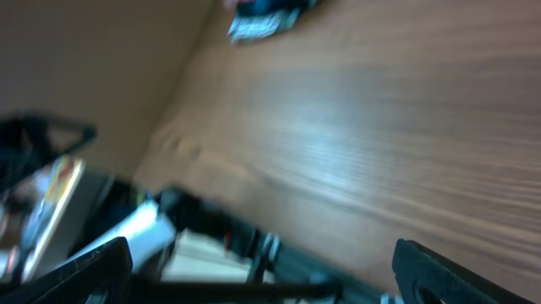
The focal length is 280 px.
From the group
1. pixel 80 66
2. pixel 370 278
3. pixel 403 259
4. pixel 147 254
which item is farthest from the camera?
pixel 80 66

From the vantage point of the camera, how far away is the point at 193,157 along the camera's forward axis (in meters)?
0.758

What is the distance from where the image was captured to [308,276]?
0.411 meters

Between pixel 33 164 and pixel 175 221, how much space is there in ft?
0.734

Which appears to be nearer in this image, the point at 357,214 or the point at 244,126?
the point at 357,214

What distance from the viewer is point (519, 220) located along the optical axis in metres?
0.302

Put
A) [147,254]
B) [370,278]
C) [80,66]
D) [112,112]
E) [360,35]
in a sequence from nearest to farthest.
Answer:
[370,278]
[147,254]
[360,35]
[80,66]
[112,112]

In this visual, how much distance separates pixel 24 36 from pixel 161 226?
0.742m

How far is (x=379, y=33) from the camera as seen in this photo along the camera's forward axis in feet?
1.695

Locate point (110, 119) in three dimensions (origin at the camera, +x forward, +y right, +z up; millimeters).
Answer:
(909, -526, 105)

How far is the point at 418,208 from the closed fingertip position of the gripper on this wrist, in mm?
345

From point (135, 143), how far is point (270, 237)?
0.711m

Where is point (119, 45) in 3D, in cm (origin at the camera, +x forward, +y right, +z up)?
(89.1, -48.6, 34.7)

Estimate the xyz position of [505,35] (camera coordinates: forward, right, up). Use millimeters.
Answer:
(380, 331, 162)

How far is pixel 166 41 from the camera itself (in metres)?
0.981

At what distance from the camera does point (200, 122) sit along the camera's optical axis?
804 mm

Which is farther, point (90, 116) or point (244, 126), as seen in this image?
point (90, 116)

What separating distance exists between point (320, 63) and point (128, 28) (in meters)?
0.690

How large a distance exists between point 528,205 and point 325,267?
0.256m

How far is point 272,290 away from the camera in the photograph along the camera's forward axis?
302mm

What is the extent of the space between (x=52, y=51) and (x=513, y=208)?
1084 mm

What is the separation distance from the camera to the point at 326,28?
2.005ft

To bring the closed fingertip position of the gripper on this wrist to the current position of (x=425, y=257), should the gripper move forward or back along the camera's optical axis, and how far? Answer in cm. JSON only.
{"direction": "back", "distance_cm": 1.7}

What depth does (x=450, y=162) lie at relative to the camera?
36.5 cm

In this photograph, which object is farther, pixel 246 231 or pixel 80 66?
pixel 80 66

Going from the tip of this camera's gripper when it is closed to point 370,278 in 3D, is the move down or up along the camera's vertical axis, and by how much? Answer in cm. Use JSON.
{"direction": "down", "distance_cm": 14.0}

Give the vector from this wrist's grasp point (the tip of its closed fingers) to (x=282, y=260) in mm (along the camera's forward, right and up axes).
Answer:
(352, 24, -144)
